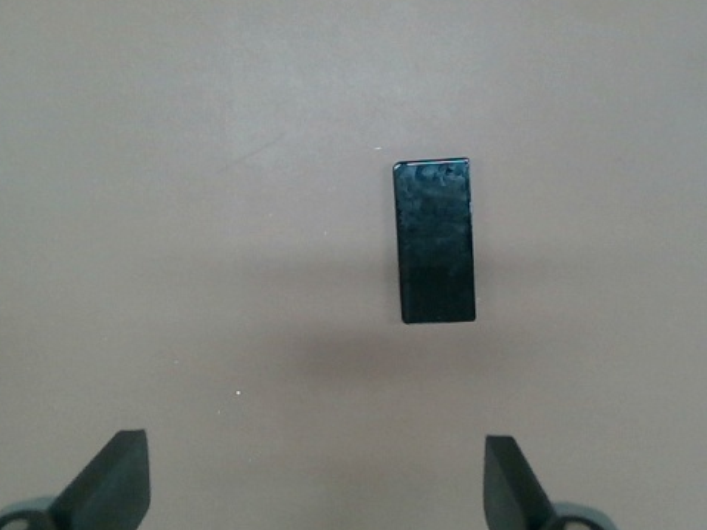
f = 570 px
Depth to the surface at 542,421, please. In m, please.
~0.581m
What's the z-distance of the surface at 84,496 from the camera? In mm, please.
~120mm
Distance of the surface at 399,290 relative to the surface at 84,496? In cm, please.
~45.2cm
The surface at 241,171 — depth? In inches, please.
~21.4in
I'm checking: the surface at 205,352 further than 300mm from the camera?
yes
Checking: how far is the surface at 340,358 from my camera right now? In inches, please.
~22.6in
